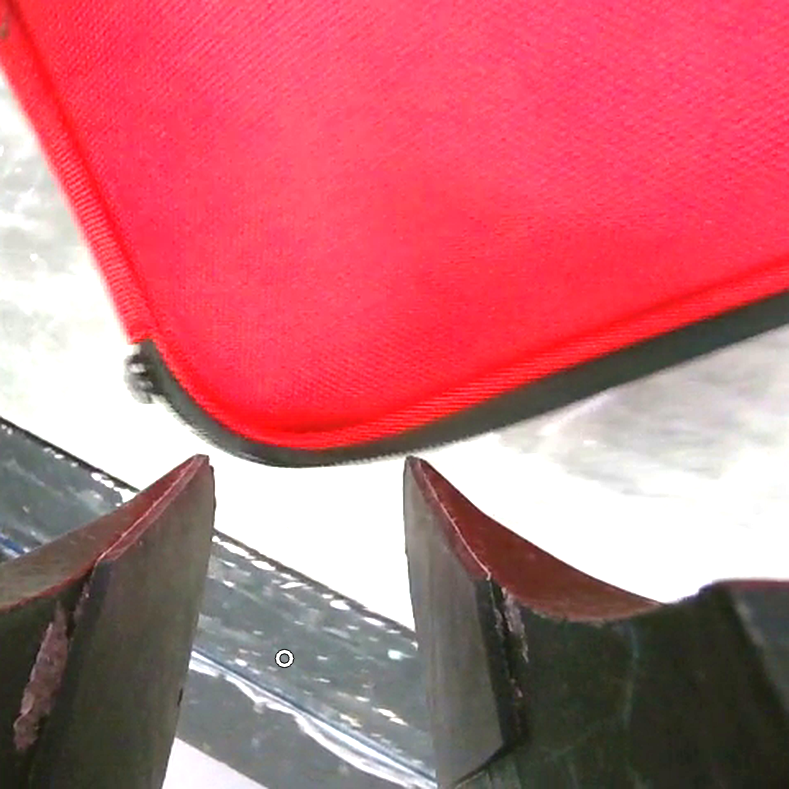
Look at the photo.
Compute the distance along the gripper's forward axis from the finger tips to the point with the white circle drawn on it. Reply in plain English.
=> The point with the white circle drawn on it lies ahead of the gripper tips, along the gripper axis, by 1.3cm.
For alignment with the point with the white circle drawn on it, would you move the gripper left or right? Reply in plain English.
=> Compared with the jaws, the point with the white circle drawn on it is off to the left.
